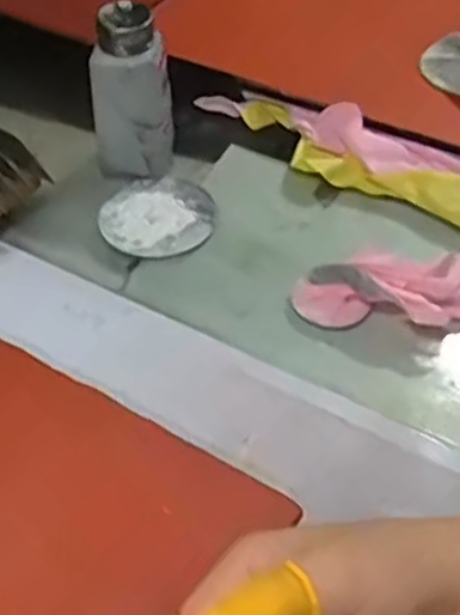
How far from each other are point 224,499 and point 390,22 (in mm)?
632

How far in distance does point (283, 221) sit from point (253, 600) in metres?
0.375

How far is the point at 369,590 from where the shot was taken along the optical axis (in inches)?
11.26

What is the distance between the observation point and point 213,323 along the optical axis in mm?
536

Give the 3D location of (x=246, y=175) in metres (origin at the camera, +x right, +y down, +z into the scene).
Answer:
(0.013, -0.104, 0.642)

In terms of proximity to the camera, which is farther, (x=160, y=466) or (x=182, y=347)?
(x=182, y=347)

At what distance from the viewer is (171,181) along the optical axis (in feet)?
2.088

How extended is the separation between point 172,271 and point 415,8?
45.3 centimetres

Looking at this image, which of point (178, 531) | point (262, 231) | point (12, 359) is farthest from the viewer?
point (262, 231)

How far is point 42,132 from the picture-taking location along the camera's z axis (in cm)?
67.3

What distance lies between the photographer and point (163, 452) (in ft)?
1.511

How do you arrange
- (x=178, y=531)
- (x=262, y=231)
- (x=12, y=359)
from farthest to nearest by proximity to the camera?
(x=262, y=231) → (x=12, y=359) → (x=178, y=531)

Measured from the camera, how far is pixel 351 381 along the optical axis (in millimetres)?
506

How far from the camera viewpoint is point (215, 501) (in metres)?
0.434

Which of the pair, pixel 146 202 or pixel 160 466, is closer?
pixel 160 466

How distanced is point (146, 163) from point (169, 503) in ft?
0.928

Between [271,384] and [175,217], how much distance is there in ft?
0.538

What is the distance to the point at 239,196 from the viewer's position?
2.047 ft

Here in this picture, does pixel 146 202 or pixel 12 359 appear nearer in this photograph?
pixel 12 359

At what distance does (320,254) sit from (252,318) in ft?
0.250

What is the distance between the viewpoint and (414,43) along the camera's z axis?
0.886 meters

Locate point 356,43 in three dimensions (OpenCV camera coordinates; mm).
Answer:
(148, -307, 951)

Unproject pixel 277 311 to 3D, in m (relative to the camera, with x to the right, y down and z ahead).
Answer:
(0.031, 0.002, 0.544)
